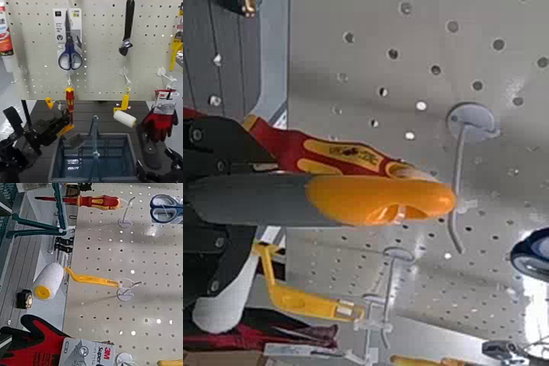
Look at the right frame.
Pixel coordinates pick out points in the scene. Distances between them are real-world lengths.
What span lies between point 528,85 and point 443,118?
61mm

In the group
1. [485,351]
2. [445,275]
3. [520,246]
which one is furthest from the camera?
[445,275]

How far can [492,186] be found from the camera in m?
0.267

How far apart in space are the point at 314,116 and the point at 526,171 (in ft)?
0.562

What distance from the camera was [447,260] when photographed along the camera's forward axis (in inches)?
14.41

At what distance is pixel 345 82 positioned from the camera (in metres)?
0.236

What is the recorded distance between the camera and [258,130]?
18.1 centimetres

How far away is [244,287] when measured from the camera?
0.334m

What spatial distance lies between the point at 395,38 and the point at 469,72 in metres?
0.050

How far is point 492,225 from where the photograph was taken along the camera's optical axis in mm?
303

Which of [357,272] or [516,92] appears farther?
[357,272]

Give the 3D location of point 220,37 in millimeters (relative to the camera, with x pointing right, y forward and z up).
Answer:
(-264, 651, 269)

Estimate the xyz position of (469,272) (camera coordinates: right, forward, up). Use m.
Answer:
(0.121, 0.375, -0.105)

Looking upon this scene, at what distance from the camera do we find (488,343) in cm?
30.6

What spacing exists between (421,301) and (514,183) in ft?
0.877

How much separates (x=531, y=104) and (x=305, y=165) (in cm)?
14.8

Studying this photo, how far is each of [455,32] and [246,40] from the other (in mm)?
661

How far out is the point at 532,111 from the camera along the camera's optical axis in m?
0.209

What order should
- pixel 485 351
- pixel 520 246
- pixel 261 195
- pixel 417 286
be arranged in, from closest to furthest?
pixel 261 195
pixel 520 246
pixel 485 351
pixel 417 286

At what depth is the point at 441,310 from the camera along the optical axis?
469 millimetres

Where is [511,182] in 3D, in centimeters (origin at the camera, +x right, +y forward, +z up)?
(11.9, 25.8, 0.1)

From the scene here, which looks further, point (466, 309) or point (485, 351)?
point (466, 309)

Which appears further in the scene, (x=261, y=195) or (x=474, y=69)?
(x=474, y=69)
